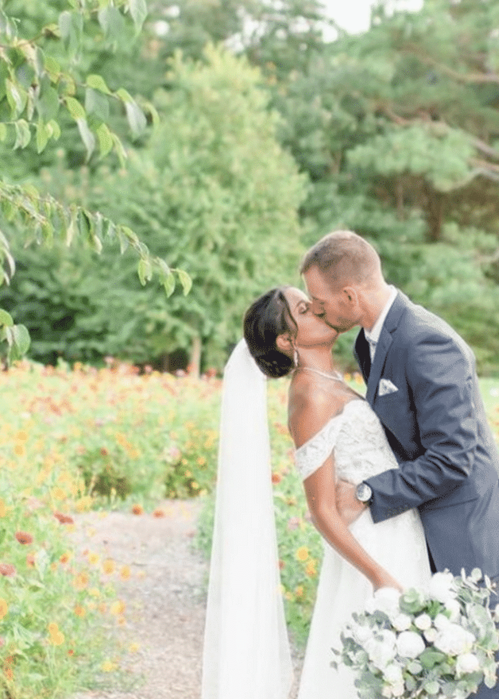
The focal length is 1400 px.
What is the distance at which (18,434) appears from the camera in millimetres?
8573

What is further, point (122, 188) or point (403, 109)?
point (403, 109)

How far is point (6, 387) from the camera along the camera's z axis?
39.3ft

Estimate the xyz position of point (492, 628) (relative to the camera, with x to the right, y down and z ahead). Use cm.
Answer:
(64, 73, 366)

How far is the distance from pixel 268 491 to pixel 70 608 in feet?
6.18

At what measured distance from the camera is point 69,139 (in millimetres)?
28579

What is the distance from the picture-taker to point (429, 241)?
31.6 meters

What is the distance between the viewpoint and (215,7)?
31.9 meters

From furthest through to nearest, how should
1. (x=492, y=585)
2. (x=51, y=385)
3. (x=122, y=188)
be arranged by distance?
1. (x=122, y=188)
2. (x=51, y=385)
3. (x=492, y=585)

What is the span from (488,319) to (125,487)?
19.2 m

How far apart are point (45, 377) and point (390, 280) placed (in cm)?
1642

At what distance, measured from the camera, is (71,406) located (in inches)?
421

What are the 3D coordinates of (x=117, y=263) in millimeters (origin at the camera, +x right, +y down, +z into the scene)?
(-2322, -1514, 24662)

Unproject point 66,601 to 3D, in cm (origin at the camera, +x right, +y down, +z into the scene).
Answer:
(-76, 105, 589)

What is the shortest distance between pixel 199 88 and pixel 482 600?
21.4 meters

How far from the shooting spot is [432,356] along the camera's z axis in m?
3.87

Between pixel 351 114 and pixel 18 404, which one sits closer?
pixel 18 404

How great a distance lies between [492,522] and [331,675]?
652 mm

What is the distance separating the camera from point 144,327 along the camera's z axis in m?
25.1

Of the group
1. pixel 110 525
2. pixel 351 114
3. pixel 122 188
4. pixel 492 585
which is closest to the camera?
pixel 492 585

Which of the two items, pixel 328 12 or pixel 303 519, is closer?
pixel 303 519

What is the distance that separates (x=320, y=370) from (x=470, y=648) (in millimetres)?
918

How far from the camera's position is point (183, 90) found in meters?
27.6
